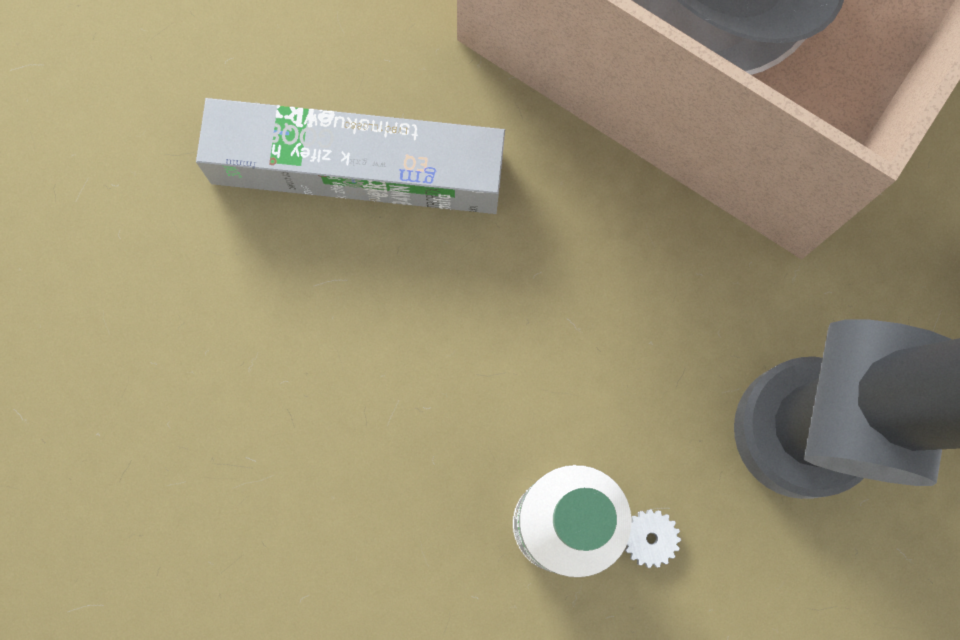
1. Report the depth value at the point at x=698, y=31.
31.1 in
2. Report the depth value at the gear seen at x=662, y=539.
28.8 in
3. Report the depth value at the box seen at x=351, y=155.
28.8 in
4. Report the depth value at the bottle seen at x=573, y=522.
23.1 in
5. Report the depth value at the point at x=807, y=363.
28.5 in
